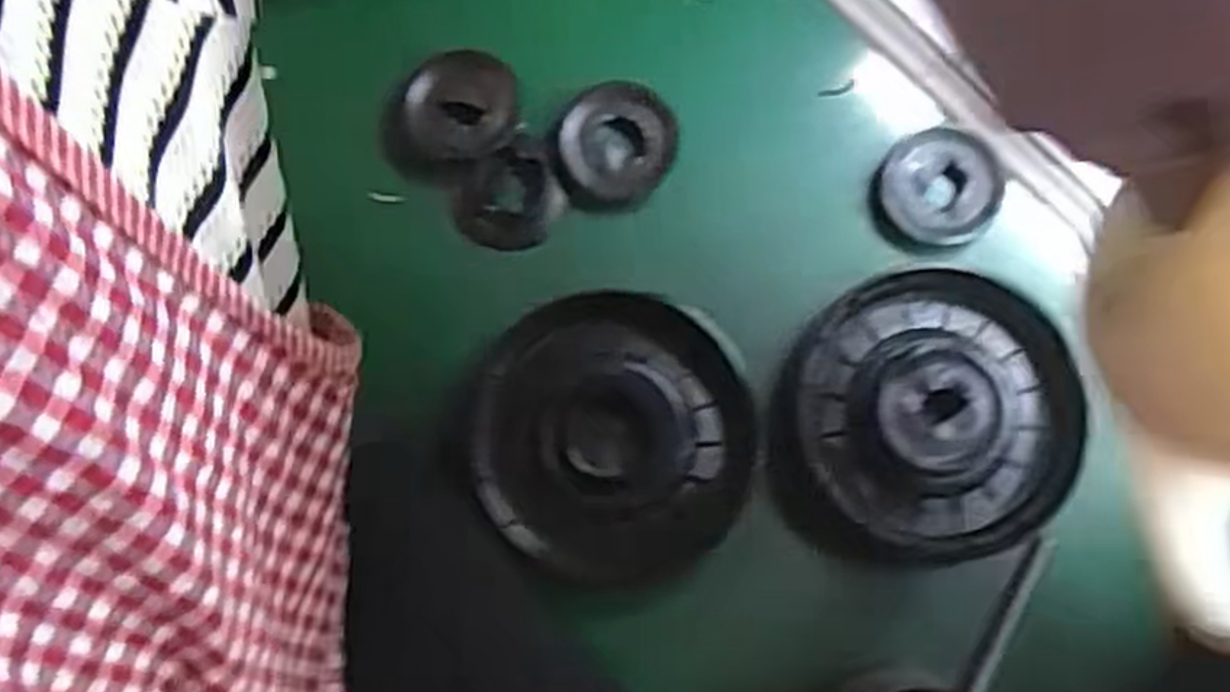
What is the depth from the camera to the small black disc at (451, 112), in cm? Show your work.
Edges: (383, 112), (520, 112)
True span across the view ~ 7.1 cm
Apparent span = 520 - 383 = 137 px
Focal length ~ 1080 px
Depth = focal length * true span / apparent span = 1080 * 7.1 / 137 = 56.0 cm
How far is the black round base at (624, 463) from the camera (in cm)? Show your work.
Edges: (610, 292), (610, 597)
True span across the view ~ 15.0 cm
Apparent span = 597 - 292 = 305 px
Depth = focal length * true span / apparent span = 1080 * 15.0 / 305 = 53.1 cm
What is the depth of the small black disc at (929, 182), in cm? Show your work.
Edges: (868, 189), (1005, 189)
True span across the view ~ 7.0 cm
Apparent span = 1005 - 868 = 137 px
Depth = focal length * true span / apparent span = 1080 * 7.0 / 137 = 55.2 cm
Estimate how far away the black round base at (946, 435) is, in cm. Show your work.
Edges: (770, 418), (1086, 418)
True span across the view ~ 15.6 cm
Apparent span = 1086 - 770 = 316 px
Depth = focal length * true span / apparent span = 1080 * 15.6 / 316 = 53.3 cm
